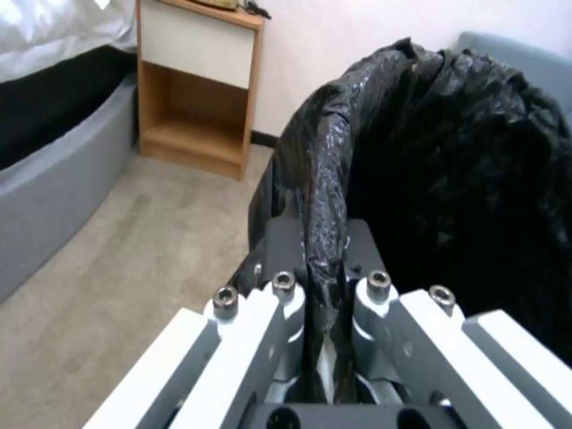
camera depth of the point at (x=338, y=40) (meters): 1.27
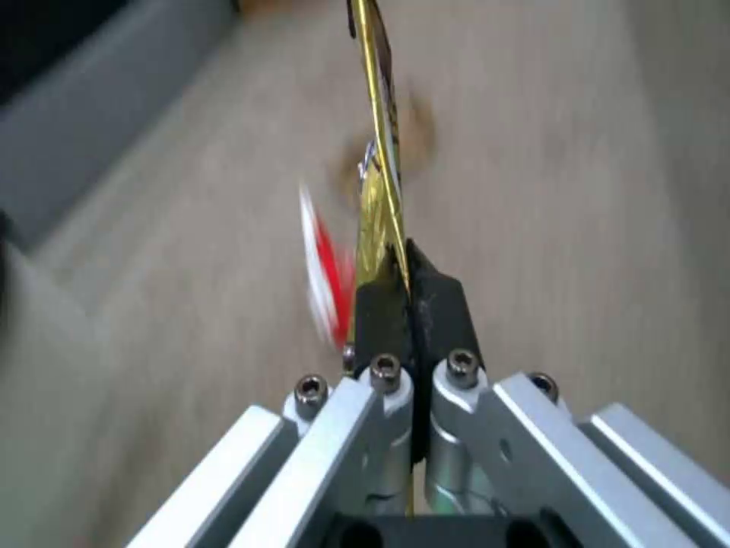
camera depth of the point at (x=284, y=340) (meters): 0.38
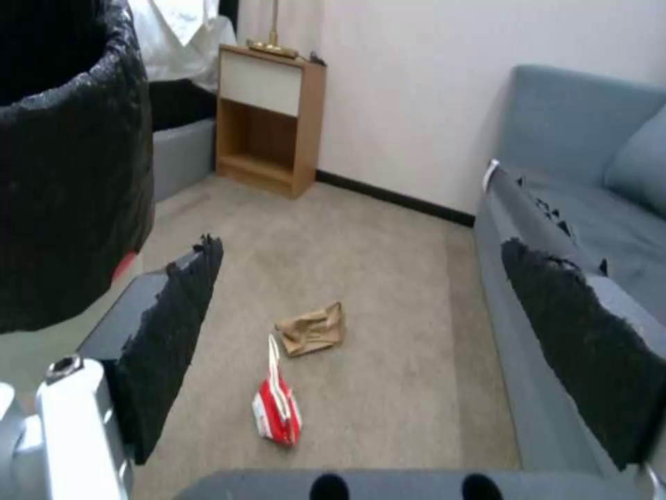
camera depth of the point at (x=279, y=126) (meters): 1.78
